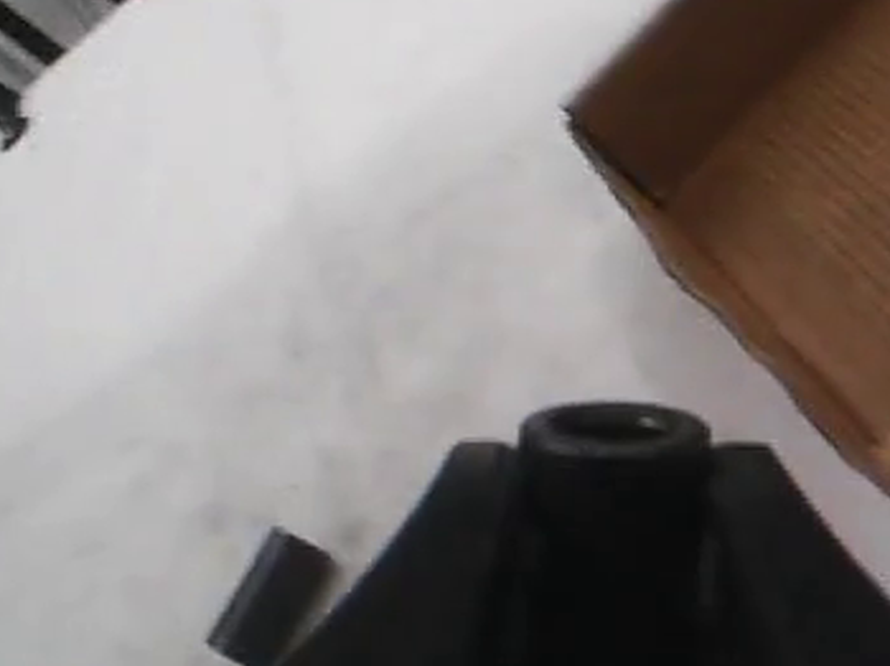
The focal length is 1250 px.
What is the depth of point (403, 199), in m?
0.443
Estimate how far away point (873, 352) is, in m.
0.283
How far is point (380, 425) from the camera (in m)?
0.377
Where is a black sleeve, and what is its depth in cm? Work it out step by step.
Location: (611, 613)
Opposite edges: (523, 614), (699, 618)
Size in pixels = √((699 - 523)² + (618 - 614)²) = 176 px
Physical size ≈ 1.5 cm
Distance from the camera = focal length × physical size / size in pixels = 1250 × 1.5 / 176 = 10.7 cm
